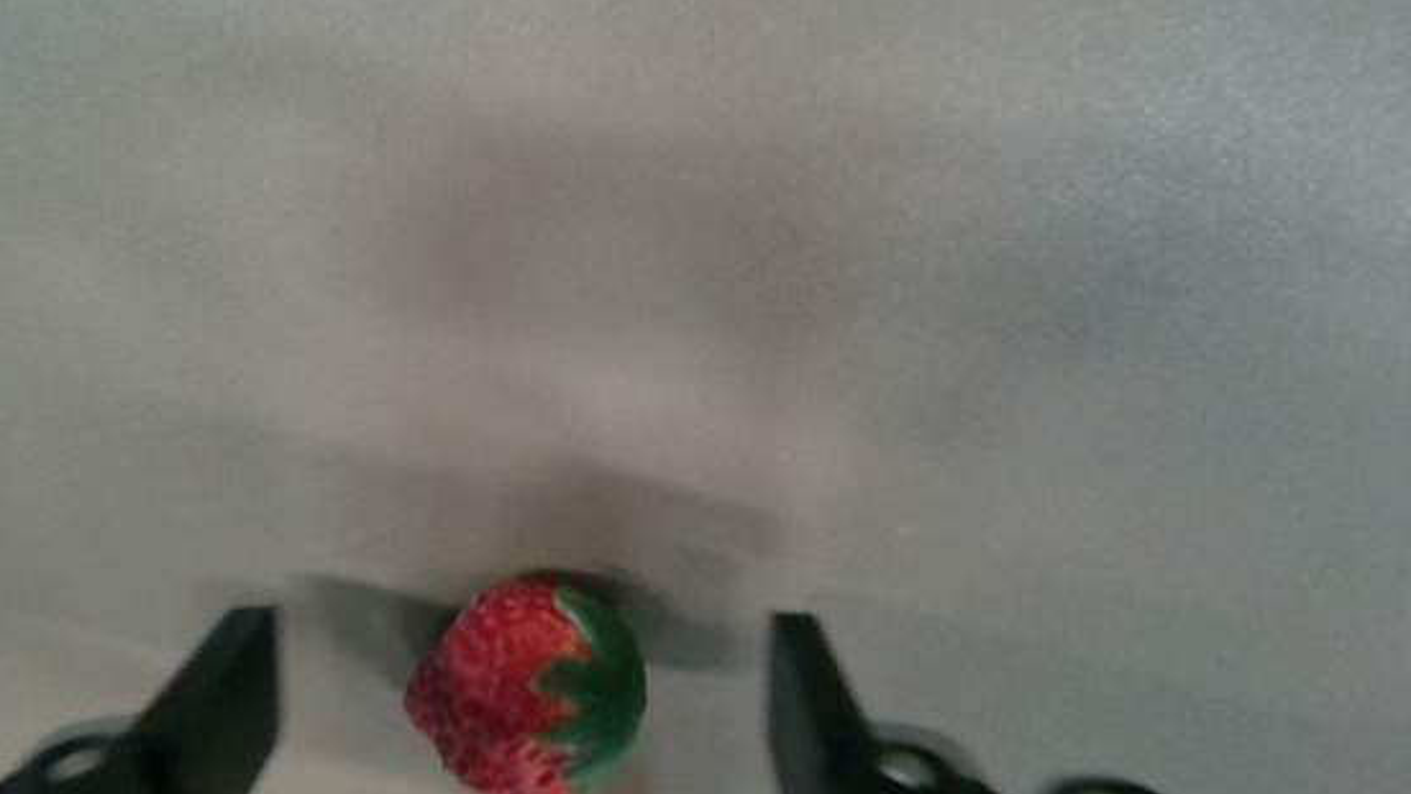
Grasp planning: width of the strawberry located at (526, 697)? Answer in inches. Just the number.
1.3

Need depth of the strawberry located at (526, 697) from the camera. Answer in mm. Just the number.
138

